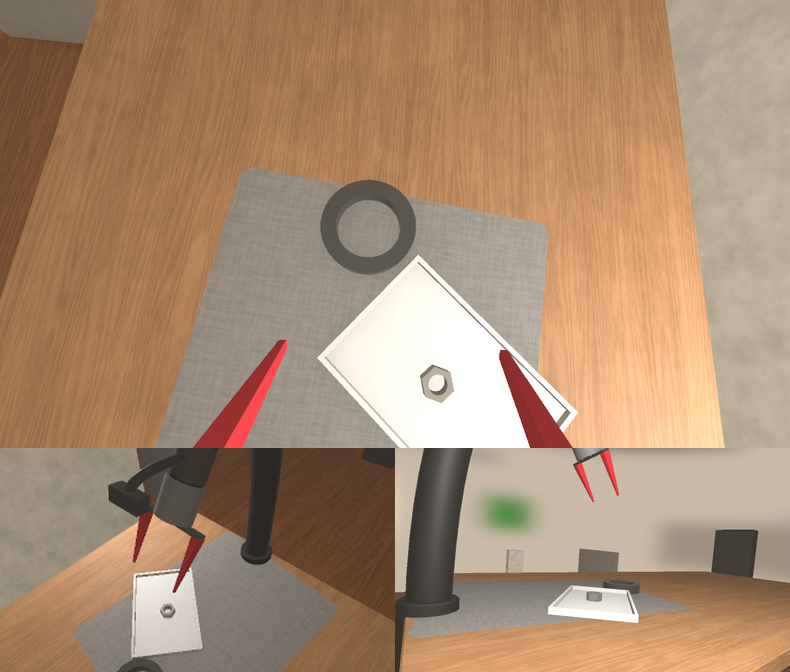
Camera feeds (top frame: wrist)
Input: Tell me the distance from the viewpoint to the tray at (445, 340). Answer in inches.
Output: 15.6
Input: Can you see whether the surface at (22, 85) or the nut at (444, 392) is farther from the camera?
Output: surface at (22, 85)
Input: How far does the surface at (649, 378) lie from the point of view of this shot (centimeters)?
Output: 40.2
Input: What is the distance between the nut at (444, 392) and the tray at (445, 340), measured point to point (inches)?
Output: 2.1
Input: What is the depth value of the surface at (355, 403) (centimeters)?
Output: 37.8
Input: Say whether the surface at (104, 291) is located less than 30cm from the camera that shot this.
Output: no
